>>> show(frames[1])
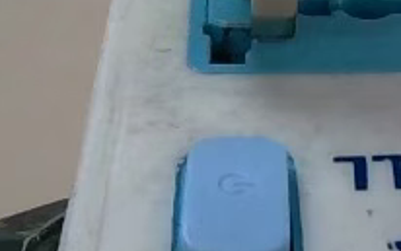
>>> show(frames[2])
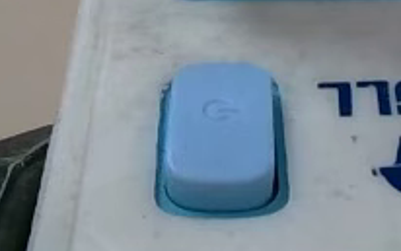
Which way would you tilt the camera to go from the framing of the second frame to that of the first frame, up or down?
Up.
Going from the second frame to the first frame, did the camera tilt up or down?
Up.
